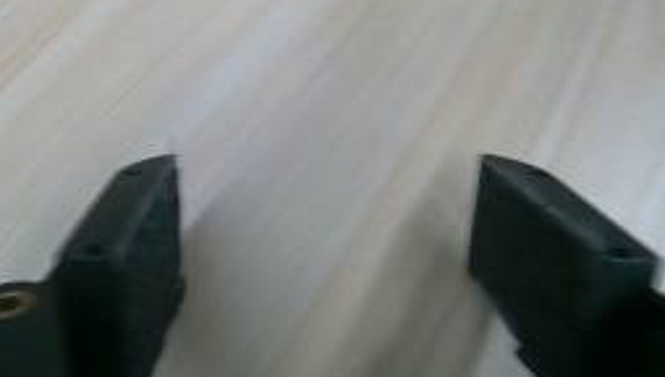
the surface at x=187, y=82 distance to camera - 125 millimetres
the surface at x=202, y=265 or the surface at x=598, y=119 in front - the surface at x=202, y=265
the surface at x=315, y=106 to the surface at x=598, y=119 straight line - 62 millimetres
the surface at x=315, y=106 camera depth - 126 millimetres
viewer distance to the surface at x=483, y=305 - 113 millimetres
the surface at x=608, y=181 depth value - 125 millimetres
